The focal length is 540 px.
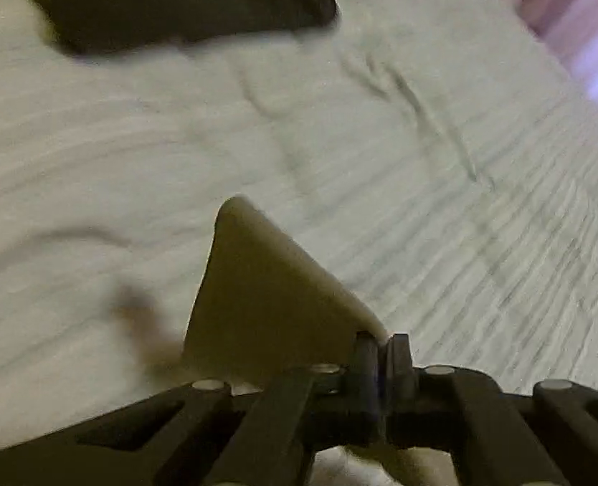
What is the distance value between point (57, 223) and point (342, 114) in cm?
24.7

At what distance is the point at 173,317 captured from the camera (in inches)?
9.25

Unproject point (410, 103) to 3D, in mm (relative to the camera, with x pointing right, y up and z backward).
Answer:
(104, 133, -484)

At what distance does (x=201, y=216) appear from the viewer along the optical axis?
26.7cm

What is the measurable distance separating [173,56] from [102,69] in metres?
0.055

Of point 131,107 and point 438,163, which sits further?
point 438,163

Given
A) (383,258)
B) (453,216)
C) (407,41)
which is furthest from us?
(407,41)

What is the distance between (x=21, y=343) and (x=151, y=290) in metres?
0.066

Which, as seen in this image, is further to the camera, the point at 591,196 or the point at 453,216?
the point at 591,196

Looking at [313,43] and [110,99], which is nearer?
[110,99]

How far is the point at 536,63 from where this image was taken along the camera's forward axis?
0.870 m

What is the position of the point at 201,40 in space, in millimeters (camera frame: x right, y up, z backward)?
(-64, 124, -311)

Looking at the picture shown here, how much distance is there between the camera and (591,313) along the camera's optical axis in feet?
1.568

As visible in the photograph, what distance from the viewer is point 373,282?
332 mm

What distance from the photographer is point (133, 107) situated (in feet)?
0.840

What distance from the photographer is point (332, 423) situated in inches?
3.80

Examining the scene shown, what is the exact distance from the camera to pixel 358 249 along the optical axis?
0.337 meters

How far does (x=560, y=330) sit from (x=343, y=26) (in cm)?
34.3

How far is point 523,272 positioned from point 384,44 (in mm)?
268

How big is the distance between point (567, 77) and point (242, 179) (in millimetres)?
960

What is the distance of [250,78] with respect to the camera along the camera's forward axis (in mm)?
334

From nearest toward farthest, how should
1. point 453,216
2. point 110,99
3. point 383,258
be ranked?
point 110,99, point 383,258, point 453,216

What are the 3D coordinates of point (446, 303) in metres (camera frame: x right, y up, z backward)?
(0.104, -0.044, -0.367)
